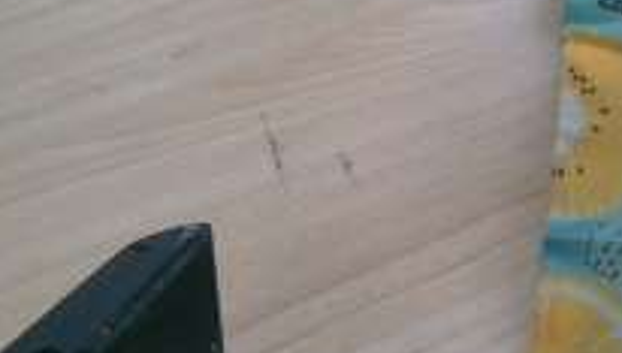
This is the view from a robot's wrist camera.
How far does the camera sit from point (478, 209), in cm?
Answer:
Approx. 19.2 centimetres
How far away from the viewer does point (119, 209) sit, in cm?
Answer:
Approx. 22.9 centimetres
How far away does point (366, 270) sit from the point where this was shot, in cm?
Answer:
Approx. 18.8 centimetres
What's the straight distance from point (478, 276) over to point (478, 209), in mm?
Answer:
Approx. 24 millimetres
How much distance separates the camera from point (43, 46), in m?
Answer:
Approx. 0.308 metres
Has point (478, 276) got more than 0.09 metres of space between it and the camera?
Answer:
Yes
